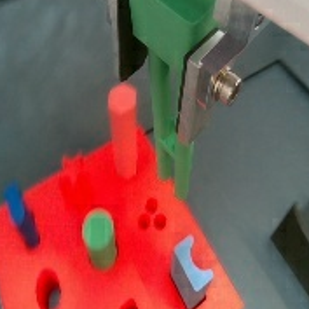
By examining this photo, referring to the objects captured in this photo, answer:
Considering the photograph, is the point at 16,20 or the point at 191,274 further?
the point at 16,20

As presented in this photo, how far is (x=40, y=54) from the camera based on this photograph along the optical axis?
387 mm

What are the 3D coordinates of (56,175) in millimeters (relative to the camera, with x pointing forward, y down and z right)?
(369, 22, -134)

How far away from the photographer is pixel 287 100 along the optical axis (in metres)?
0.522

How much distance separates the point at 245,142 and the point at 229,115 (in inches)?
1.92

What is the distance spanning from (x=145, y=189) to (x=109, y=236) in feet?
0.316

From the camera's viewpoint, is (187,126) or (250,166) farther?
(250,166)

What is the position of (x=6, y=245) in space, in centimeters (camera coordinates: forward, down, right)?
(32.3, 8.3, -18.0)

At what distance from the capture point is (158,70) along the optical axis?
6.13 inches

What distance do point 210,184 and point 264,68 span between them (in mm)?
245

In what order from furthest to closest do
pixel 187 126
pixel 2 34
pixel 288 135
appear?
pixel 288 135, pixel 2 34, pixel 187 126

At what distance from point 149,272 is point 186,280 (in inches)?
2.28

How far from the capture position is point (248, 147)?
18.45 inches

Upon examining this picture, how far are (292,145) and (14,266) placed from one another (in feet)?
1.456

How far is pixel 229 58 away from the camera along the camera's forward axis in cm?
10.9

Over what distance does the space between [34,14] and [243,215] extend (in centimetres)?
37.4

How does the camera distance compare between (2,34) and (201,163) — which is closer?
(2,34)

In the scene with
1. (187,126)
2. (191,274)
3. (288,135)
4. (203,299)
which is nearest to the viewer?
(187,126)

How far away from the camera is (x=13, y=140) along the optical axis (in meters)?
0.386

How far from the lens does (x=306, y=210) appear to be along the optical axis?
41.1cm

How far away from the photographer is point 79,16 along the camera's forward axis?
0.403 meters

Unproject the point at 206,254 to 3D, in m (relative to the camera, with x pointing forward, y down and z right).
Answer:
(0.329, 0.089, 0.062)

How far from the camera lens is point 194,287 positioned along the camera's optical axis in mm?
262
